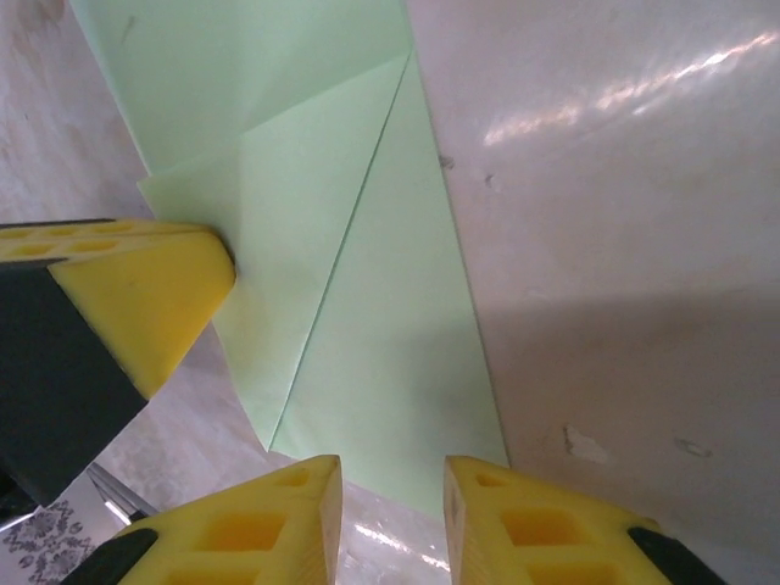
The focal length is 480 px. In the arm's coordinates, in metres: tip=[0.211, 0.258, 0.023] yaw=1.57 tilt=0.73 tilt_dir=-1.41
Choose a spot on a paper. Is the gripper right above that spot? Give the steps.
Paper: pixel (345, 323)
Going straight down, the gripper lands at: (436, 436)
Gap right in the picture ≈ -0.025 m
Gap up in the picture ≈ 0.017 m
Picture right, in the arm's axes = (cos(yaw), sin(yaw)) = (cos(1.57), sin(1.57)) = (0.001, 1.000)
Picture up, in the arm's axes = (-sin(yaw), cos(yaw)) = (-1.000, 0.001)
Move = gap right × picture right + gap up × picture up = -0.025 × (0.001, 1.000) + 0.017 × (-1.000, 0.001) = (-0.017, -0.025) m
Goal = tip + move = (0.211, 0.258) + (-0.017, -0.025) = (0.194, 0.233) m
Length of the move = √((-0.017)² + (-0.025)²) = 0.030 m
Lined up (within 0.02 m)? 0.030 ≥ 0.02, so no
